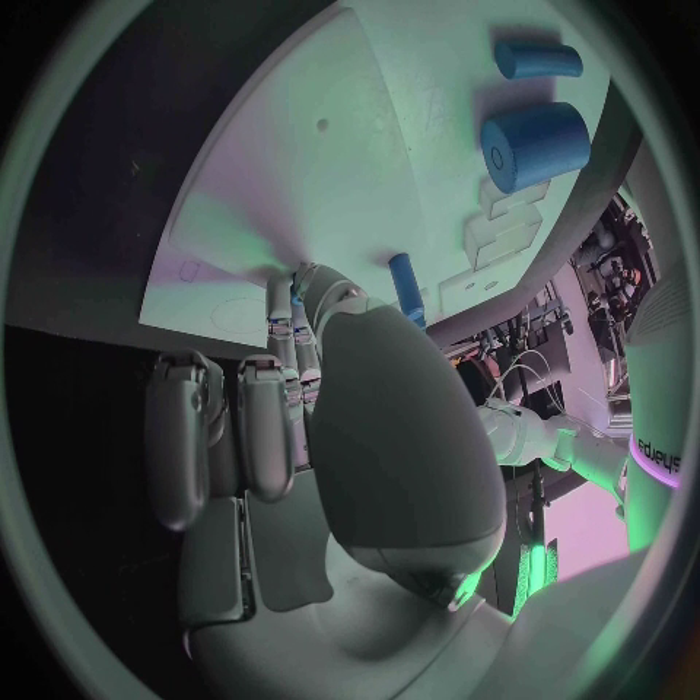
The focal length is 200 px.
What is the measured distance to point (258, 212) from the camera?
0.082 m

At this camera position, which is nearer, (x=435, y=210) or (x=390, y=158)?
(x=390, y=158)

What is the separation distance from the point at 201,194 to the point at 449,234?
0.556 feet

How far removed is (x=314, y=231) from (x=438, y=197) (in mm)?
83

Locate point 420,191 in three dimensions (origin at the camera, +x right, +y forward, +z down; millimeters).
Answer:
(47, 101, -77)

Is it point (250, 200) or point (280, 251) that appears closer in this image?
point (250, 200)

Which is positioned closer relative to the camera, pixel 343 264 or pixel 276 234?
pixel 276 234

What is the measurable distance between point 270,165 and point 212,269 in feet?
0.267

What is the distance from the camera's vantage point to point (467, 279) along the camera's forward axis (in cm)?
20.1

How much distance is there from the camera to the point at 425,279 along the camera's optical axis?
19.7cm

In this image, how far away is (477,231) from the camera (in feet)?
0.413

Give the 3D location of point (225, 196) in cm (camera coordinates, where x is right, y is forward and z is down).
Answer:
(-5.3, 6.9, -5.5)

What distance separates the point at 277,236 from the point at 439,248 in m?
0.135

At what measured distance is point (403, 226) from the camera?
0.373 ft

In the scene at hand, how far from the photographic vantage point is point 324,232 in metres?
0.104

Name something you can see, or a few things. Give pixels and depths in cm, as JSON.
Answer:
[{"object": "peg", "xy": [409, 289], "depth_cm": 12.6}, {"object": "board", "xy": [295, 185], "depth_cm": 7.6}]

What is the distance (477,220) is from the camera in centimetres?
12.4

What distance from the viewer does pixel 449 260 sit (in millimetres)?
173
